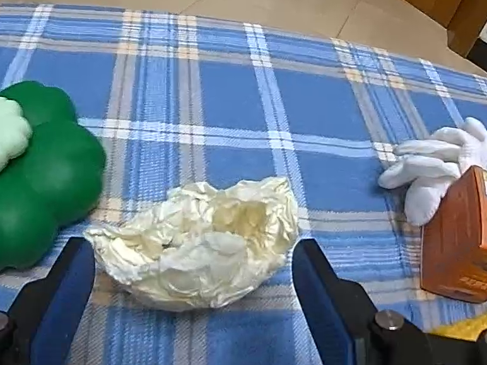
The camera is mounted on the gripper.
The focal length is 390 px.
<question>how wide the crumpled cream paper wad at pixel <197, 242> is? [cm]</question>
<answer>4.2cm</answer>
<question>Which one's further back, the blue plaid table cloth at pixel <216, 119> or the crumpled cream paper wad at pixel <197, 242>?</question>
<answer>The blue plaid table cloth</answer>
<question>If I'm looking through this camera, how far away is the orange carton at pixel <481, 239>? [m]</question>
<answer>0.122m</answer>
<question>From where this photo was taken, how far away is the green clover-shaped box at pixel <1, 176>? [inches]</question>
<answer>5.4in</answer>
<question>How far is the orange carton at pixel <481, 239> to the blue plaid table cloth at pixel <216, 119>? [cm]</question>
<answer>14.4cm</answer>
